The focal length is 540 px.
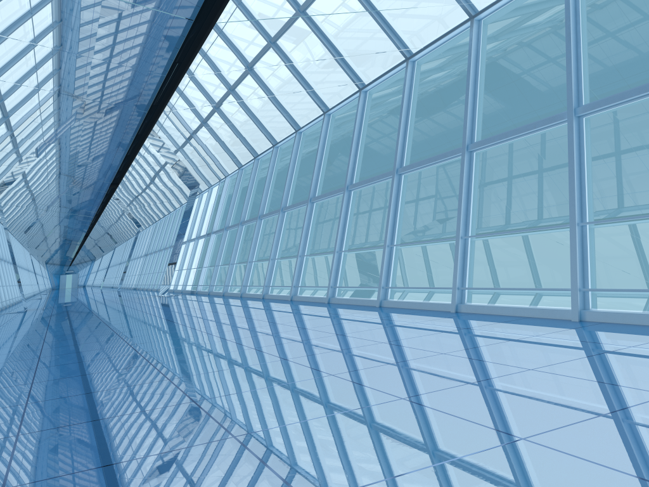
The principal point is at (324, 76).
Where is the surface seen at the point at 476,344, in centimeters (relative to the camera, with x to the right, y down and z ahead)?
(132, 233, 468)

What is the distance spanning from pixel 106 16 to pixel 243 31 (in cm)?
163

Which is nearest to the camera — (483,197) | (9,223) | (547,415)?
(547,415)

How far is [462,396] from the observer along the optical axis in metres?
3.06

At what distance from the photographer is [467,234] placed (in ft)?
24.9

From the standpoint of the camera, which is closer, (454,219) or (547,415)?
(547,415)

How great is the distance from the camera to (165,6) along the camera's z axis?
5986 millimetres

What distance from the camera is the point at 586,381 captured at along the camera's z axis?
124 inches

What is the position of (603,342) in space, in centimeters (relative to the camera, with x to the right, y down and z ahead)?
(222, 211, 426)

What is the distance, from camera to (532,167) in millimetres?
49613

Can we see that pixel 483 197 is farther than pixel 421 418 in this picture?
Yes

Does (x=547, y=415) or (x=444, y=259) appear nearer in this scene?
(x=547, y=415)

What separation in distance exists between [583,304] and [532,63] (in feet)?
170

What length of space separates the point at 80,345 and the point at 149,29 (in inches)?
172

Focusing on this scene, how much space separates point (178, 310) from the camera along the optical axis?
1233 centimetres

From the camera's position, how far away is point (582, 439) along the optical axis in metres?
2.25

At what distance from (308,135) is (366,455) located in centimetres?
3655

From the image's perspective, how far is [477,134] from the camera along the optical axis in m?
48.4

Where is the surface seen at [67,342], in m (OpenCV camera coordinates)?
(-3.73, 3.85, 7.78)

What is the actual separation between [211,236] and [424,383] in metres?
19.4

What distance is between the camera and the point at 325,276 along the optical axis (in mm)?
31967

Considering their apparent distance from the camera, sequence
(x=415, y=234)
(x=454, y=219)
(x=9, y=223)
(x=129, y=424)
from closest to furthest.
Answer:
(x=129, y=424) < (x=9, y=223) < (x=415, y=234) < (x=454, y=219)

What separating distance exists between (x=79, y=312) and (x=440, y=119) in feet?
118
